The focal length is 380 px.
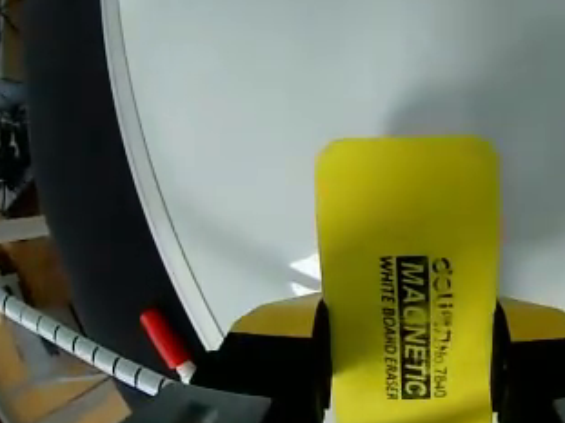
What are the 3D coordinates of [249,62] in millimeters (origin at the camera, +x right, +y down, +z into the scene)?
(-19, -71, 179)

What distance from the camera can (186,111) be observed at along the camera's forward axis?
0.197 m

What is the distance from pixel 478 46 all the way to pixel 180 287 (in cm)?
19.8

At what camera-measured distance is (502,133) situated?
0.452 ft

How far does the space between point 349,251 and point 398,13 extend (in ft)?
0.380

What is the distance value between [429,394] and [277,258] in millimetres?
107

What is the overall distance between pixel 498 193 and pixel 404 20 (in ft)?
0.341

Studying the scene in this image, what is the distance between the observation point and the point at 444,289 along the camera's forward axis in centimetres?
8.6

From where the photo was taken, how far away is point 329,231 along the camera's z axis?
0.095 m

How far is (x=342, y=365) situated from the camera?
0.318ft

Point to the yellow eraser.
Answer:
(406,238)

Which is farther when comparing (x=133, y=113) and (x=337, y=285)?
(x=133, y=113)

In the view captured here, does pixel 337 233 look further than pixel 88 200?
No

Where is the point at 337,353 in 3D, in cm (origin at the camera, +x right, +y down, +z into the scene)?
(1.2, 3.8, 9.7)

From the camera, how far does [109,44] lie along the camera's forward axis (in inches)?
8.62

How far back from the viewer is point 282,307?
9.9 centimetres

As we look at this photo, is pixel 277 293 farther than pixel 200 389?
Yes

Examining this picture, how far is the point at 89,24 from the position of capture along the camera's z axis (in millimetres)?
228
